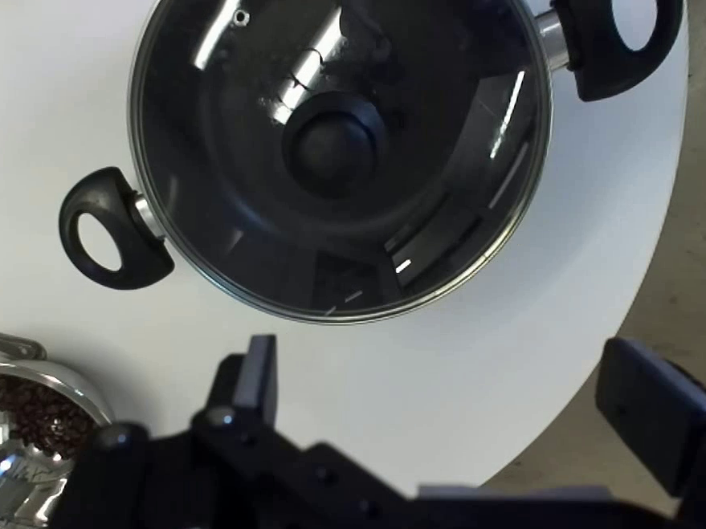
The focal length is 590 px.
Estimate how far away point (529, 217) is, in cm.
47.5
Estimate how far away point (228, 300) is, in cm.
52.6
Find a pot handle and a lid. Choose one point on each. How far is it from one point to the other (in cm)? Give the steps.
Pot handle: pixel (101, 197), depth ≈ 38.1 cm
Lid: pixel (340, 119), depth ≈ 30.4 cm
Offset in the image plane ≈ 15.5 cm
Depth offset = 38.1 - 30.4 = 7.7 cm
Total distance = √(offset in the image plane² + depth offset²) = √(15.5² + 7.7²) = 17.3 cm
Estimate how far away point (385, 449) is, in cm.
58.9
